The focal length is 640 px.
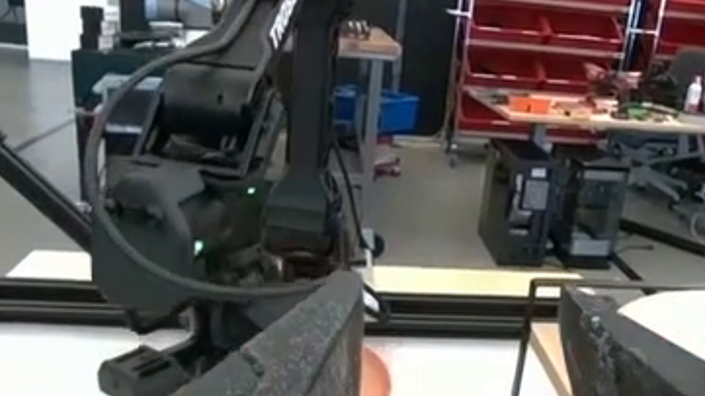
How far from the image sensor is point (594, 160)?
2.939m

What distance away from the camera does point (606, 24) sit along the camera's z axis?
12.486ft

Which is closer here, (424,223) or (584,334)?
(584,334)

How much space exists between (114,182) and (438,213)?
3078 millimetres

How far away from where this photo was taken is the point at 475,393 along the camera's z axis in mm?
591

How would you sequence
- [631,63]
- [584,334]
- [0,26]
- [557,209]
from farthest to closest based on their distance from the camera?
1. [0,26]
2. [631,63]
3. [557,209]
4. [584,334]

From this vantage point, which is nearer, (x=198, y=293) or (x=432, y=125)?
(x=198, y=293)

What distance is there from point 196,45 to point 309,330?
36.4cm

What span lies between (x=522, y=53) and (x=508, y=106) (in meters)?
0.927

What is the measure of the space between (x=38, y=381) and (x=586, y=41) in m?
3.773

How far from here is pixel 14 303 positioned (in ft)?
2.192

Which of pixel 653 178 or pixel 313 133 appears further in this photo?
pixel 653 178

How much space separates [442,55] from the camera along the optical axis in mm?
4024

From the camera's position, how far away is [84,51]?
98.08 inches

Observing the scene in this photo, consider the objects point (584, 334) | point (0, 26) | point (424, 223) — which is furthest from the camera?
point (0, 26)

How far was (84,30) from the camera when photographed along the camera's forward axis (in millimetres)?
2548

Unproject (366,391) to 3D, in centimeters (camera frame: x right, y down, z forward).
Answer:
(1.3, 17.3, 56.8)

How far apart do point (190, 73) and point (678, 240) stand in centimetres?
334.8

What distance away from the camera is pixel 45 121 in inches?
158.73

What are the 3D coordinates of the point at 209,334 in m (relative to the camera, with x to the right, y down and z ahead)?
(-0.091, 0.088, 0.416)

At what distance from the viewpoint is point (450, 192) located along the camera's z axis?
373.2cm

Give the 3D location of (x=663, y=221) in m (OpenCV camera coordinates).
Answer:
(1.724, 0.130, 3.395)

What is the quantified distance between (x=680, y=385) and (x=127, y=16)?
9.857ft
